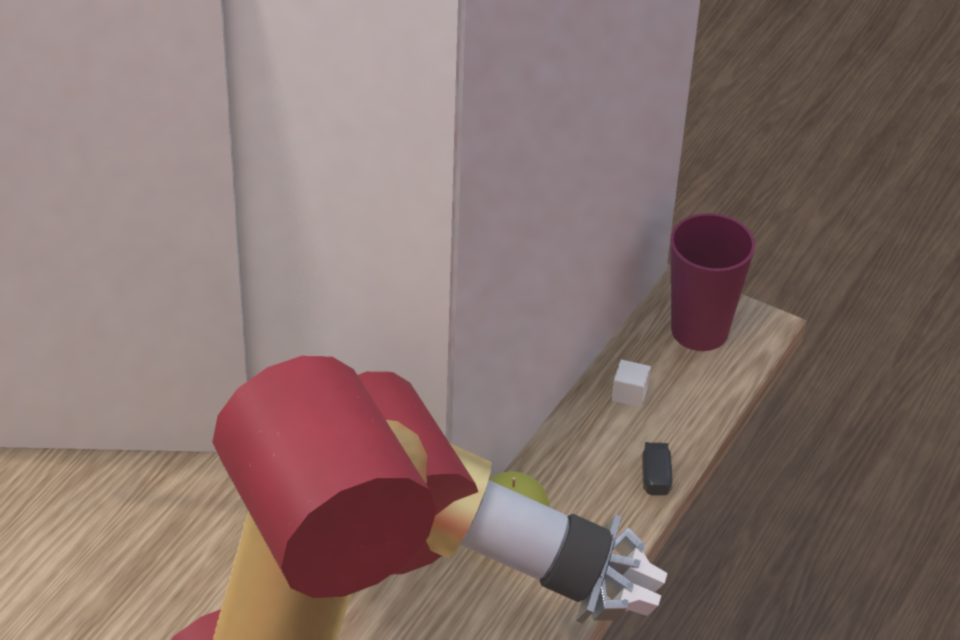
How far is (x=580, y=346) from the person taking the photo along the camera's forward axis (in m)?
1.936

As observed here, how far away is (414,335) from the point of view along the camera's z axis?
5.495 feet

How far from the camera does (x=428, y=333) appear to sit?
1664 millimetres

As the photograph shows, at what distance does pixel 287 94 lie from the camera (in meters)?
1.581

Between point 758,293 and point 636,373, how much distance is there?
149.1cm

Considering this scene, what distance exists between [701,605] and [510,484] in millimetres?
1214

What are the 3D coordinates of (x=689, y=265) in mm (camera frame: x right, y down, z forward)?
(187, -49, 1915)

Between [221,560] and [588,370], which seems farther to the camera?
[588,370]

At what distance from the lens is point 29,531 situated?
1.821 metres

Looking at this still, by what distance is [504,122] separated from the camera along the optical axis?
1574mm

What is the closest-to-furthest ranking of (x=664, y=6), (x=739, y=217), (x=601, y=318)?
1. (x=664, y=6)
2. (x=601, y=318)
3. (x=739, y=217)

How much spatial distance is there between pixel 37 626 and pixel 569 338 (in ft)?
1.705

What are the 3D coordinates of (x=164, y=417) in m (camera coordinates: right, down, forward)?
(-0.273, 0.084, 1.856)

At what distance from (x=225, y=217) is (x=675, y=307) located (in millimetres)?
479

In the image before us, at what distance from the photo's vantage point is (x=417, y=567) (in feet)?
5.353

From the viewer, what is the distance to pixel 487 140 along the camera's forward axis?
1559mm

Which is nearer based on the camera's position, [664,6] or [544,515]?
[544,515]
